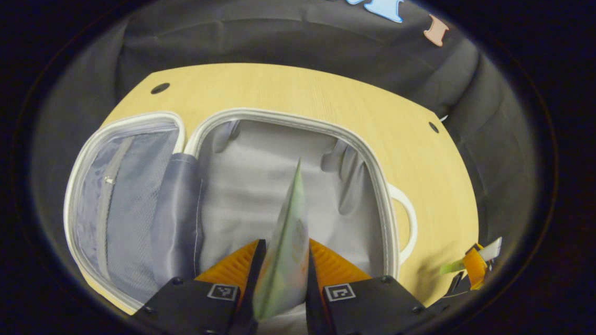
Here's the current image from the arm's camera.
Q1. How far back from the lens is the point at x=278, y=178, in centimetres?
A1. Roughly 21.8 centimetres

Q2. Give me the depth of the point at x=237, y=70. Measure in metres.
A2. Roughly 0.373 metres

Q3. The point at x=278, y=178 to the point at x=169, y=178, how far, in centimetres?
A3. Roughly 13.5 centimetres

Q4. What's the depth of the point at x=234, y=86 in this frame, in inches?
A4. Roughly 13.0 inches

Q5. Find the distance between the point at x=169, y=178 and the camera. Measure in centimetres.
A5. Roughly 12.6 centimetres

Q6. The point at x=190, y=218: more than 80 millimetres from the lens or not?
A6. Yes

